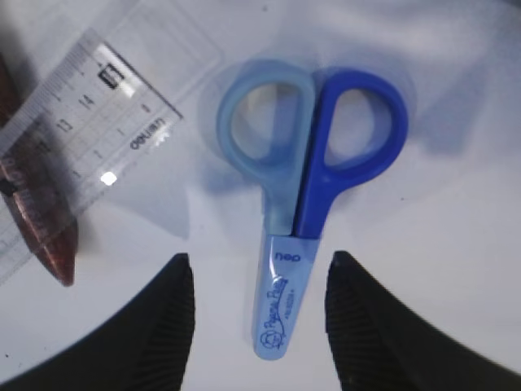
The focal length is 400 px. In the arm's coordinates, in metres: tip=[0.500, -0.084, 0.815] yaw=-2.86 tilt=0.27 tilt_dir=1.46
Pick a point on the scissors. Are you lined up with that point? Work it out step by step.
Scissors: at (303, 196)
Spot straight below the gripper: (261, 231)
Gap right in the image ≈ 0.013 m
Gap up in the image ≈ 0.015 m
Image right, in the arm's axes = (cos(yaw), sin(yaw)) = (cos(-2.86), sin(-2.86)) = (-0.961, -0.278)
Image up, in the arm's axes = (-sin(yaw), cos(yaw)) = (0.278, -0.961)
Move = gap right × image right + gap up × image up = 0.013 × (-0.961, -0.278) + 0.015 × (0.278, -0.961) = (-0.008, -0.018) m
New position = tip + move = (0.500, -0.084) + (-0.008, -0.018) = (0.492, -0.102) m
Distance to move = √((-0.008)² + (-0.018)²) = 0.01970 m
Lined up (within 0.02 m)? 0.01970 < 0.02, so yes
